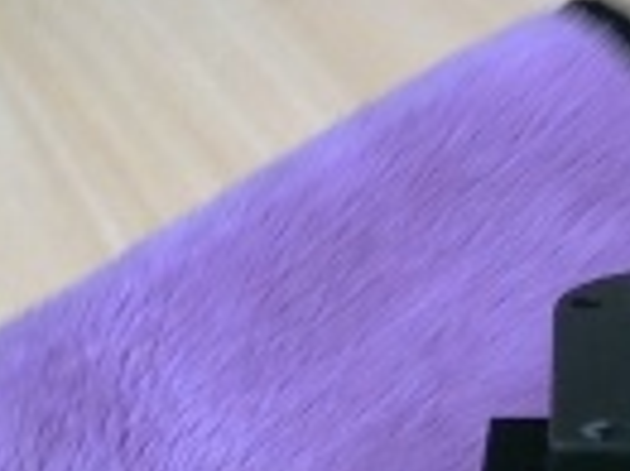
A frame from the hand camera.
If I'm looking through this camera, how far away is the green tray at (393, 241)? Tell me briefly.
I'd need a view that shows the green tray, and this one doesn't.
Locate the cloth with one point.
(286, 334)
